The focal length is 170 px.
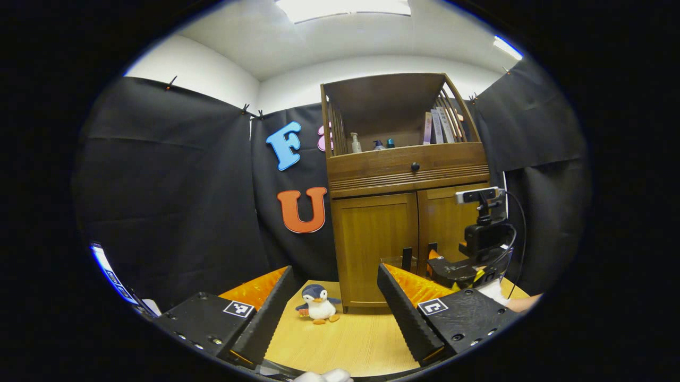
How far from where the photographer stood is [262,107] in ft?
4.484

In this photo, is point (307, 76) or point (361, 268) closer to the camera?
point (361, 268)

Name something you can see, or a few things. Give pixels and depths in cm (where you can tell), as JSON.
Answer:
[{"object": "wooden table", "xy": [345, 345]}, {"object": "toy penguin", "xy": [319, 303], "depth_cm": 52.6}]

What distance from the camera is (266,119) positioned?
1026 mm

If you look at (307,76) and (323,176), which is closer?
(323,176)

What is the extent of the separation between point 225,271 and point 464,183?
110.3cm

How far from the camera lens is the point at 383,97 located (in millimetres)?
664

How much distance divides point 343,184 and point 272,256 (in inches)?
31.17

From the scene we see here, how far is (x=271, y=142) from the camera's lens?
39.54 inches

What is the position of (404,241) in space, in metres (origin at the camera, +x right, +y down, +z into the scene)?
(0.207, 0.173, 0.486)

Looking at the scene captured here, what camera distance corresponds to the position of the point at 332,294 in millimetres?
762

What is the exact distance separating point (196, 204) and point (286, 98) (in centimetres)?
130.8

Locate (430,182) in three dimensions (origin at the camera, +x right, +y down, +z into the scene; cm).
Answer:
(27.2, -3.3, 45.0)

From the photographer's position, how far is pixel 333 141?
2.023 ft

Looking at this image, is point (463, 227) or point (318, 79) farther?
point (318, 79)

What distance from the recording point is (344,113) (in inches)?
32.16

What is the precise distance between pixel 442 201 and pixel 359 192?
26.6 cm

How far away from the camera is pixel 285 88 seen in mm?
1361
